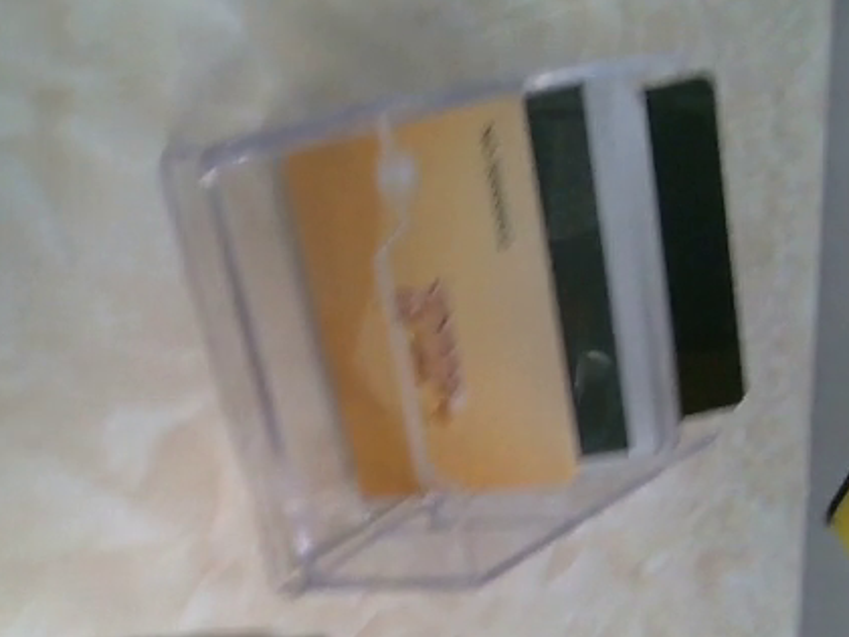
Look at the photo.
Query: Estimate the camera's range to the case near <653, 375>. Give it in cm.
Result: ~18.7 centimeters
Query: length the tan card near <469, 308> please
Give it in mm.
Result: ~83 millimeters
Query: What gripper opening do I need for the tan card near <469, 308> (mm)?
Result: ~55 millimeters
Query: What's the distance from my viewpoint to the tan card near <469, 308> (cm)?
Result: ~17.7 centimeters
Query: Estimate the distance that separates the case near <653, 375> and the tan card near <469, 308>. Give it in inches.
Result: ~1.9 inches
